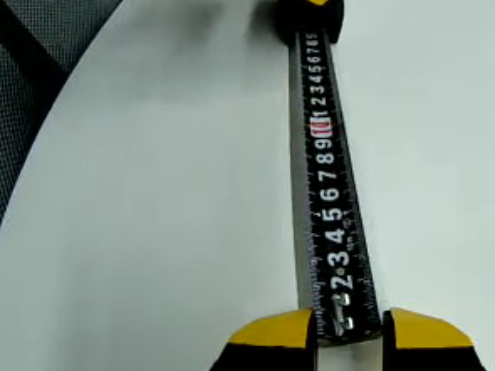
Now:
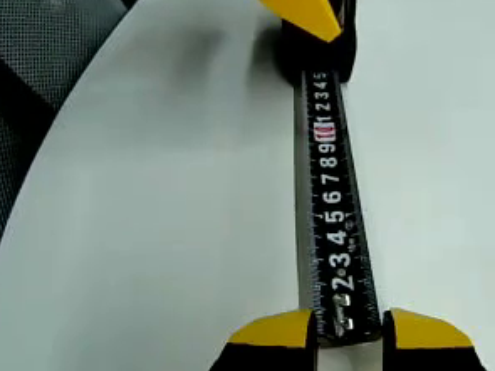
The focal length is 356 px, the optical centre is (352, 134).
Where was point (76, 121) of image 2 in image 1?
[84, 87]
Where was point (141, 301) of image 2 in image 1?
[148, 235]
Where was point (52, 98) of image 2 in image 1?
[59, 70]
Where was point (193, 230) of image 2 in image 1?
[198, 170]
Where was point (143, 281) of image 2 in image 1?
[150, 217]
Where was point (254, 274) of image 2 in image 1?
[253, 205]
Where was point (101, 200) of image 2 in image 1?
[111, 151]
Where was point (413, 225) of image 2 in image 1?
[397, 163]
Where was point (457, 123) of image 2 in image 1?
[437, 80]
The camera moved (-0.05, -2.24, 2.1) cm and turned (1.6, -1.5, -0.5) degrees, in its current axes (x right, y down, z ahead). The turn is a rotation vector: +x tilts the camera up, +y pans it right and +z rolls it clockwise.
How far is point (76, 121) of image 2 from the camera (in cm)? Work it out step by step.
Same point in image 1: (84, 87)
Lens distortion: too large to triangulate
Estimated depth ≈ 19.7 cm
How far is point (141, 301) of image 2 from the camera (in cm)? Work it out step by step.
Same point in image 1: (148, 235)
Lens distortion: too large to triangulate
Estimated depth ≈ 12.5 cm
